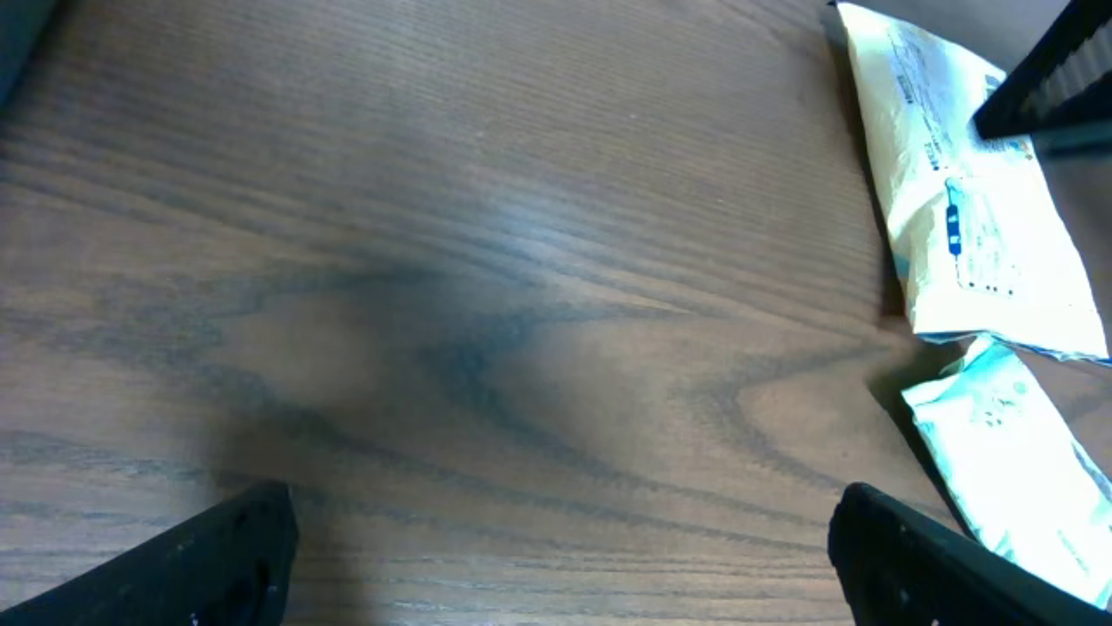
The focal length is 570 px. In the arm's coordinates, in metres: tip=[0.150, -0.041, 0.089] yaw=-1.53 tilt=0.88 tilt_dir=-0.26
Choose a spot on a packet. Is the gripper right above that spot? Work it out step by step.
Packet: pixel (991, 270)
Spot straight below the gripper: (446, 522)
Error right in the image ≈ 0.259 m
Error up in the image ≈ 0.124 m
Image right, in the arm's axes = (cos(yaw), sin(yaw)) = (cos(-1.53), sin(-1.53)) = (0.041, -0.999)
Image up, in the arm's axes = (-sin(yaw), cos(yaw)) = (0.999, 0.041)
Move = error right × image right + error up × image up = 0.259 × (0.041, -0.999) + 0.124 × (0.999, 0.041) = (0.134, -0.254) m
New position = tip + move = (0.150, -0.041) + (0.134, -0.254) = (0.284, -0.295) m
Length of the move = √(0.134² + (-0.254)²) = 0.287 m
Lined up (within 0.02 m)? 0.287 ≥ 0.02, so no
